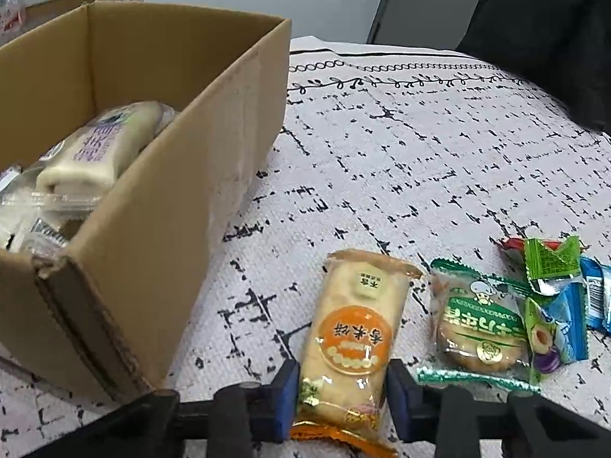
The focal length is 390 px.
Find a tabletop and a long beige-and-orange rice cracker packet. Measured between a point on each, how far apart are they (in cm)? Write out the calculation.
Tabletop: pixel (454, 163), depth ≈ 29.7 cm
Long beige-and-orange rice cracker packet: pixel (355, 341), depth ≈ 14.7 cm
Gap in the image plane ≈ 14.4 cm
Depth gap = 29.7 - 14.7 = 15.0 cm
Distance = √(gap in the image plane² + depth gap²) = √(14.4² + 15.0²) = 20.8 cm
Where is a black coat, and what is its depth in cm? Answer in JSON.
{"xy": [585, 32], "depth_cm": 38.1}
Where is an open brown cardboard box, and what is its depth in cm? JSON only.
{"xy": [151, 220], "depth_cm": 9.2}
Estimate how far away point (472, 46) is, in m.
0.506
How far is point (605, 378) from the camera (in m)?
0.197
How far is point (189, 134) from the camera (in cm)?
10.4
